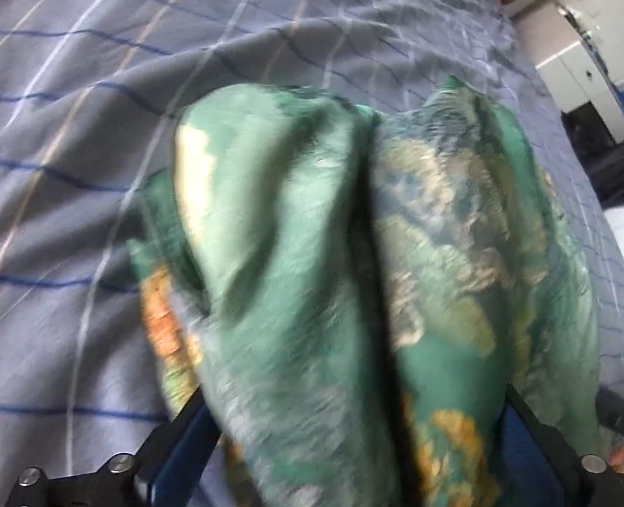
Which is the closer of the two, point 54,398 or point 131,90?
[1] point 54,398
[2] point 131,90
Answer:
[1] point 54,398
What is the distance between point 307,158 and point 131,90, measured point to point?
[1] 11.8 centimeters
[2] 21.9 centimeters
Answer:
[1] 11.8 centimeters
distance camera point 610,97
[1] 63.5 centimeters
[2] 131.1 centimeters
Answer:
[2] 131.1 centimeters
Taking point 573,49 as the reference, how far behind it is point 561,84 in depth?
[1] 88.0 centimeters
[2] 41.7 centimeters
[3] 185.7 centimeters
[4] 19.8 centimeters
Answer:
[4] 19.8 centimeters
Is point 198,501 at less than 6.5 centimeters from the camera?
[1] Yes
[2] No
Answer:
[2] No
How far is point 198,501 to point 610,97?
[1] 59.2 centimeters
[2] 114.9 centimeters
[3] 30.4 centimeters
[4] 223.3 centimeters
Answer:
[4] 223.3 centimeters
